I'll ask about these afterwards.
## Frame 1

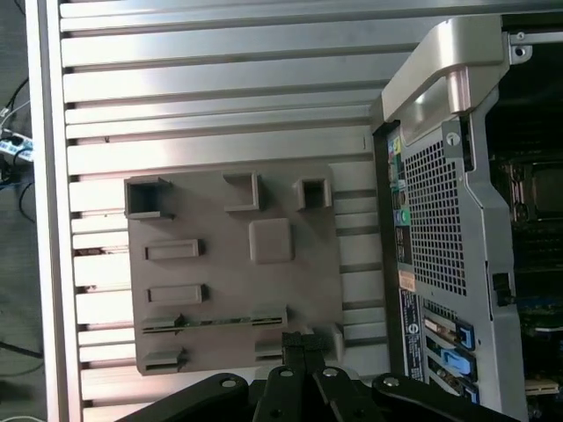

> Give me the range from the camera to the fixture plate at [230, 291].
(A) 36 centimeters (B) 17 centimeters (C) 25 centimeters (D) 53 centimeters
A
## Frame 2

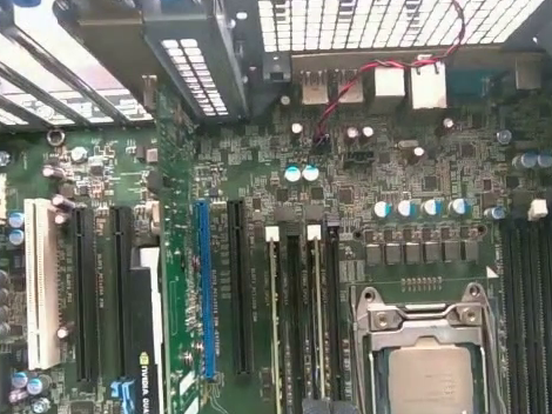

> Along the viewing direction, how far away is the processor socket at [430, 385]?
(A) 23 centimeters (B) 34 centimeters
A
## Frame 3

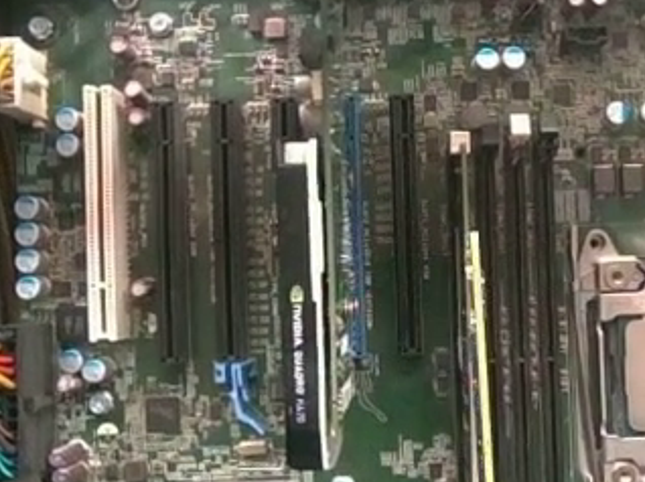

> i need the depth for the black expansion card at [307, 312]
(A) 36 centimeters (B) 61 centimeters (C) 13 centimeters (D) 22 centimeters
D
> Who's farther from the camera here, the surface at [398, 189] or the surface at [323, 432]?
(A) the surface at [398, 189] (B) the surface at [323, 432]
A
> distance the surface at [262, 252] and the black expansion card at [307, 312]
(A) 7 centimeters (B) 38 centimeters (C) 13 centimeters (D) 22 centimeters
A
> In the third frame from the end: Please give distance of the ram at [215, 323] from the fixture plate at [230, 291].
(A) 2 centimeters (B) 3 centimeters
B
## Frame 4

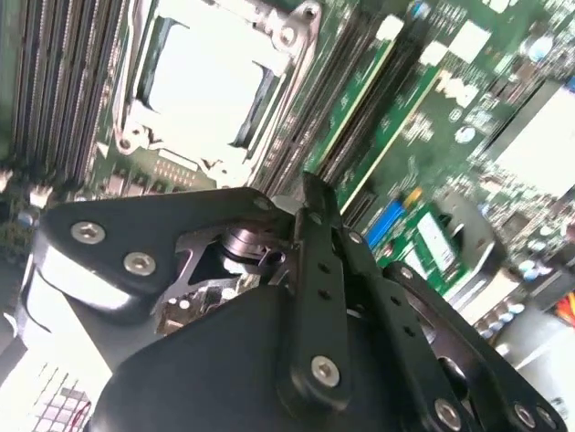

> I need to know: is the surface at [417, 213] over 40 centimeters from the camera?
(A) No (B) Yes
A
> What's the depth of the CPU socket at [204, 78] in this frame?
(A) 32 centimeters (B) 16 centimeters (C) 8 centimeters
B
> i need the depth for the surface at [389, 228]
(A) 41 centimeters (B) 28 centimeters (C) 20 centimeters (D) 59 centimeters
C
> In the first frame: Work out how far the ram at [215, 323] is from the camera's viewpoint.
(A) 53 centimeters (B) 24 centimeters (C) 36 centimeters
C
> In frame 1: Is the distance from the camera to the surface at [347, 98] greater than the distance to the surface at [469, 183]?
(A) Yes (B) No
A
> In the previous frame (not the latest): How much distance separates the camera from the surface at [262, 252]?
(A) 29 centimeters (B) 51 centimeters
A
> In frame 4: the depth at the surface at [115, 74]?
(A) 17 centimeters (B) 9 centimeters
A
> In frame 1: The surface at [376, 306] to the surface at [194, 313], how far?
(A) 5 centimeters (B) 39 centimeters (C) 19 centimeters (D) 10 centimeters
C
